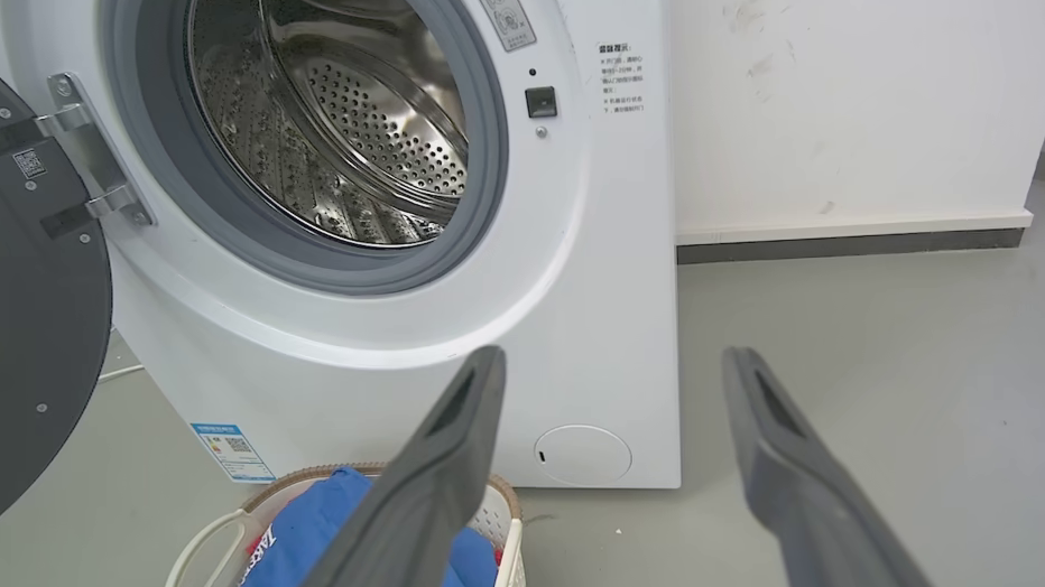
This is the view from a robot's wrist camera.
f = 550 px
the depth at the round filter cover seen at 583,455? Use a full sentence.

The distance from the camera to the round filter cover seen at 583,455 is 64.5 cm.

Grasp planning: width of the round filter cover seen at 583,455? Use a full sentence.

Edge to edge, the round filter cover seen at 583,455 spans 11.2 cm.

